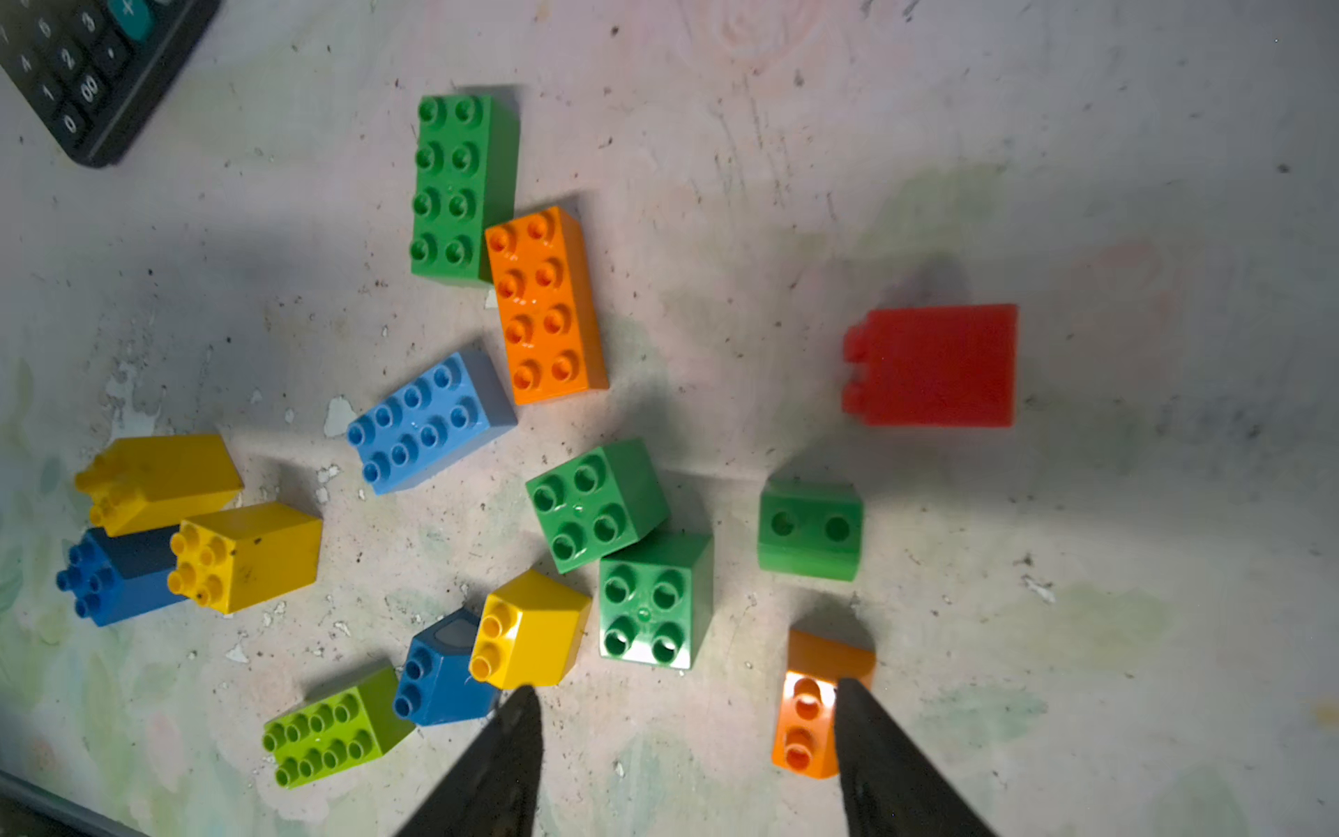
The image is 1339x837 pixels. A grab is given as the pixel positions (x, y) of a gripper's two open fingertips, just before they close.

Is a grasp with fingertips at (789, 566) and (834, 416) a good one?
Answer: No

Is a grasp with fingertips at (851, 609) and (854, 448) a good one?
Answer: Yes

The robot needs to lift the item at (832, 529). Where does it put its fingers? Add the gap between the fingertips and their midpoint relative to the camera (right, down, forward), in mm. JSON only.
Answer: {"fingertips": [[732, 517], [889, 534]], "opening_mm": 54, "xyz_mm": [47, 31, 169]}

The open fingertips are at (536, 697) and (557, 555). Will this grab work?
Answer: Yes

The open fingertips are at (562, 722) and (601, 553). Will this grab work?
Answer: No

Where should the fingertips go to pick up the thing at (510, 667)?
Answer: [[526, 702], [562, 547]]

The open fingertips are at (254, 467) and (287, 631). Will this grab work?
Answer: Yes

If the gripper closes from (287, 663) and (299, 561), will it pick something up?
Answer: No

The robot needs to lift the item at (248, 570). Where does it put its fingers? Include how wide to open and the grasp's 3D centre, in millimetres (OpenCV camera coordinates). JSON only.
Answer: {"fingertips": [[248, 481], [294, 617]], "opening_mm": 66, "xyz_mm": [-196, 52, 228]}

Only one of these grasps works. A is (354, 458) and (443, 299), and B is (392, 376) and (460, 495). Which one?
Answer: B

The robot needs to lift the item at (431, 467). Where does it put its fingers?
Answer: [[416, 366], [465, 485]]

